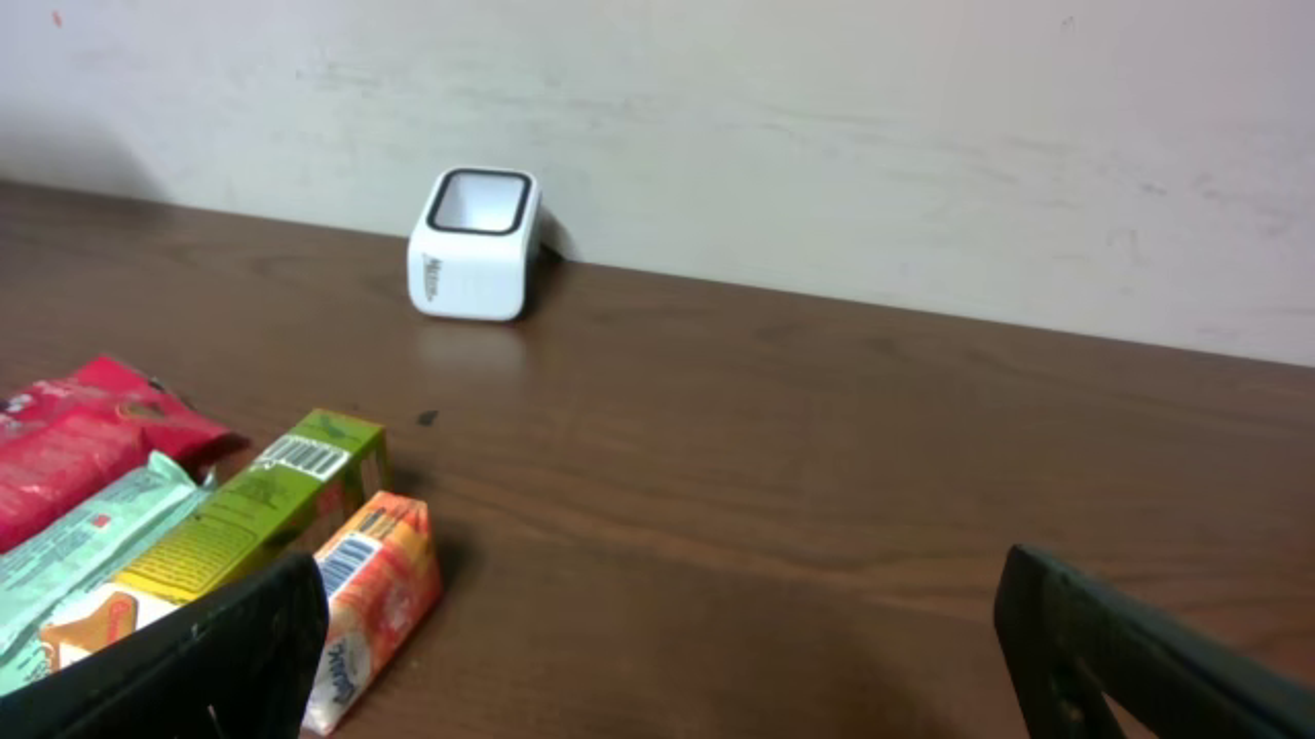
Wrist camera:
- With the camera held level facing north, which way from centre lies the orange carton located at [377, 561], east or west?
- west
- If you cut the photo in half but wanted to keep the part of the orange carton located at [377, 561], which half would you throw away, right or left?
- right
